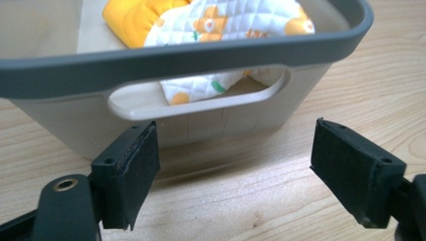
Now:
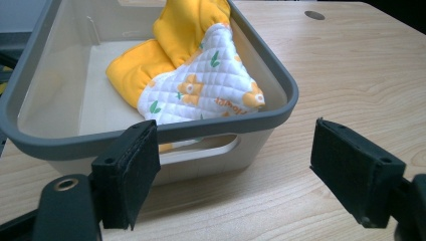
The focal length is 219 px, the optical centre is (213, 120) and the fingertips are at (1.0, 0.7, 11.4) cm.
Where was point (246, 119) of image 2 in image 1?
[302, 42]
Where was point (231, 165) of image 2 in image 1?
[265, 121]
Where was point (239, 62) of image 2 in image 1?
out of view
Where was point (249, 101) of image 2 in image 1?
[295, 32]
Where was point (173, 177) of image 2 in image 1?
[192, 135]
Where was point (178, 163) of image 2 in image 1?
[201, 112]
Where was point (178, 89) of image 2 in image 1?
[194, 28]
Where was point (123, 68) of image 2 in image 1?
[123, 7]
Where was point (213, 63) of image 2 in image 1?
out of view
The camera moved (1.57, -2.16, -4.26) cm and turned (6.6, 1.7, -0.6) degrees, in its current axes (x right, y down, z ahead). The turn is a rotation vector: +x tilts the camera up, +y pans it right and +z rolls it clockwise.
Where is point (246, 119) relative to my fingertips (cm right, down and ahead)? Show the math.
Match in image 1: (302, 42)
Lens distortion: small
Corrected for the turn = (302, 42) rotated by (-6.6, -1.7, 0.6) degrees = (292, 71)
Parallax in y = 71 - 119 = -48 px
Pixels from centre = 71 - 120 = -49 px
Depth = (focal length * move down - pixels from centre * move ahead) / parallax = (219 * (-2.16) - (-49) * (-4.26)) / (-48) = (-473.04 - 208.74) / (-48) = -681.78 / (-48) = 14.2 cm
Right of the camera = (x - centre x) * depth / focal length = (246 - 213) * 14.2 / 219 = 2.1 cm
Down from the camera = (y - centre y) * depth / focal length = (119 - 120) * 14.2 / 219 = -0.1 cm
Offset = (right, down, depth) - fingertips = (2.1, -0.1, 14.2) - (1.0, 0.7, 11.4) = (1.1, -0.8, 2.8) cm
Would the fingertips close on that exact spot? no
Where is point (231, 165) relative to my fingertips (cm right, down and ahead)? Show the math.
Match in image 1: (265, 121)
Lens distortion: small
Corrected for the turn = (265, 121) rotated by (-6.6, -1.7, 0.6) degrees = (258, 147)
Parallax in x = 258 - 231 = 27 px
Pixels from centre = 258 - 213 = 45 px
Depth = (focal length * move right - pixels from centre * move ahead) / parallax = (219 * 1.57 - 45 * (-4.26)) / 27 = (343.83 - (-191.7)) / 27 = 535.53 / 27 = 19.8 cm
Right of the camera = (x - centre x) * depth / focal length = (231 - 213) * 19.8 / 219 = 1.6 cm
Down from the camera = (y - centre y) * depth / focal length = (165 - 120) * 19.8 / 219 = 4.1 cm
Offset = (right, down, depth) - fingertips = (1.6, 4.1, 19.8) - (1.0, 0.7, 11.4) = (0.6, 3.4, 8.4) cm
Would the fingertips close on that exact spot? no
